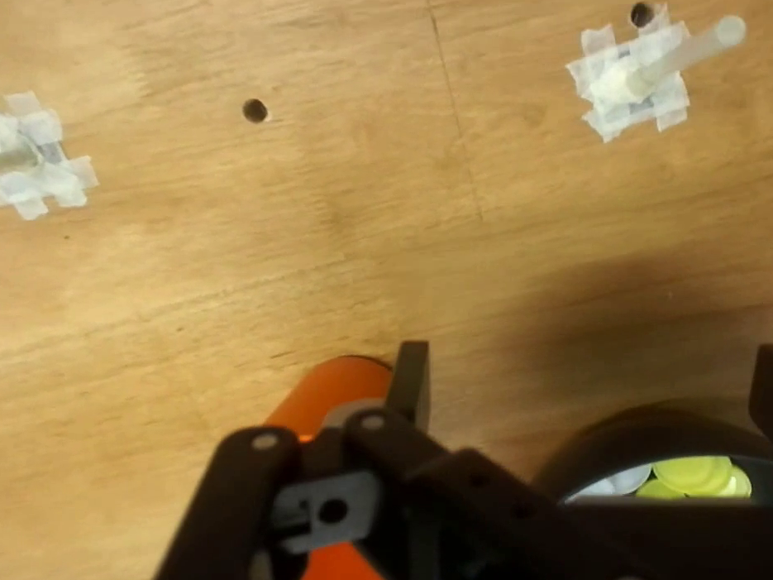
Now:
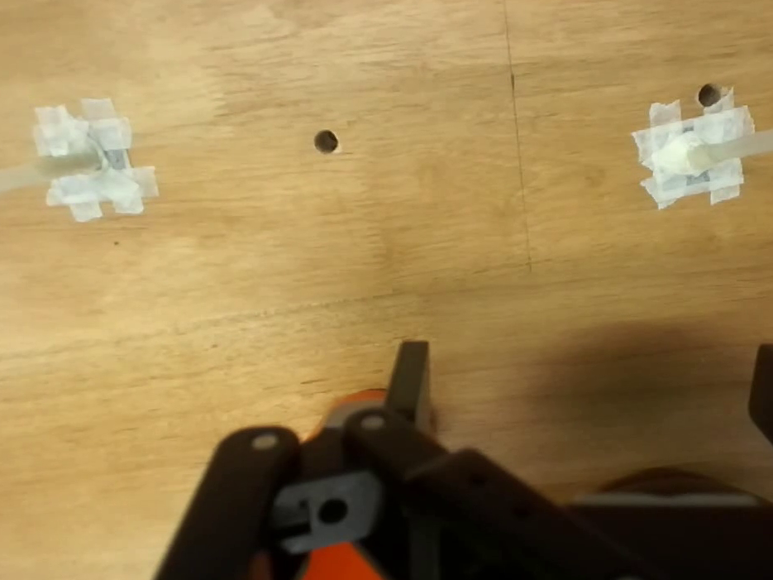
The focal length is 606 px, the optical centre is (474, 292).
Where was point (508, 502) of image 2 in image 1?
on the gripper
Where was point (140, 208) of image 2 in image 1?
[83, 199]
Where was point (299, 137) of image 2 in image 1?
[227, 109]
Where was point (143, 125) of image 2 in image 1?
[71, 115]
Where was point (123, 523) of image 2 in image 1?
[123, 508]
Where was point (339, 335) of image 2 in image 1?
[299, 306]
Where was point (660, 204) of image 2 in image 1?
[606, 137]
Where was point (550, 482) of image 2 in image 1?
[530, 431]
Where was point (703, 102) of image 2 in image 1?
[637, 22]
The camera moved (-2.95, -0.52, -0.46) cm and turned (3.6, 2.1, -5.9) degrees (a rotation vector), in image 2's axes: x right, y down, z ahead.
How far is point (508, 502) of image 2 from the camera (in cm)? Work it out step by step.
Match in image 1: it moves with the camera, so can't triangulate
Depth ≈ 8.7 cm
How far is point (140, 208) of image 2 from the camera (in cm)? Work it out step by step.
Match in image 1: (83, 199)
Lens distortion: small
With the camera's turn undone = (83, 199) rotated by (-3.6, -2.1, 5.9) degrees = (65, 195)
Shift in x = 65 − 140 = -75 px
Pixels from centre = 65 − 474 = -409 px
Depth = (focal length × move right − pixels from centre × move ahead) / shift = (606 × (-2.95) − (-409) × (-0.46)) / (-75) = (-1787.7 − 188.14) / (-75) = -1975.84 / (-75) = 26.3 cm
